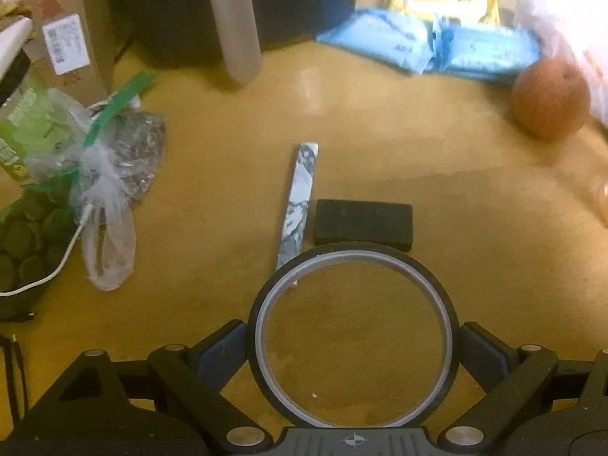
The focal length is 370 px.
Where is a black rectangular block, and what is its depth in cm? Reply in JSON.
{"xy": [363, 226], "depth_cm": 25.2}
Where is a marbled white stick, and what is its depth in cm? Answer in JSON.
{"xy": [299, 204], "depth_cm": 26.4}
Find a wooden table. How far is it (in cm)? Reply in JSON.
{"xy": [482, 219], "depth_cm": 27.5}
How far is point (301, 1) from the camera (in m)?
0.31
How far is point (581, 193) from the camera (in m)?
0.29
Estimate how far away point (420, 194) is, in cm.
28.3
